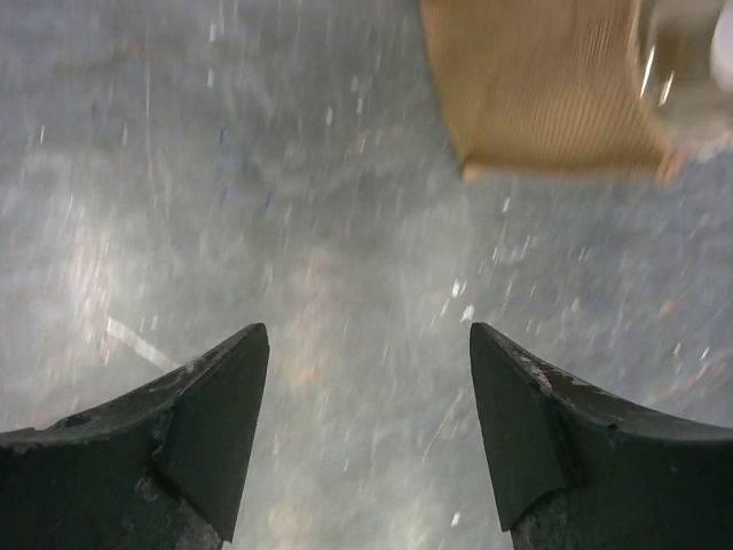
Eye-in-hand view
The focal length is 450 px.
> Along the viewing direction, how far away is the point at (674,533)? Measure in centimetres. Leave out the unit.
5.3
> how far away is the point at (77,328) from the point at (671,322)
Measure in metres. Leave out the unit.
0.514
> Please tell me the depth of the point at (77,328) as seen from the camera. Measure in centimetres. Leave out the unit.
26.4
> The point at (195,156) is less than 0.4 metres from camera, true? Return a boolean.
true
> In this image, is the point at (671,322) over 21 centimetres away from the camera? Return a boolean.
true
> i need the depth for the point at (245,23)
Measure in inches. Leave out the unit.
10.0
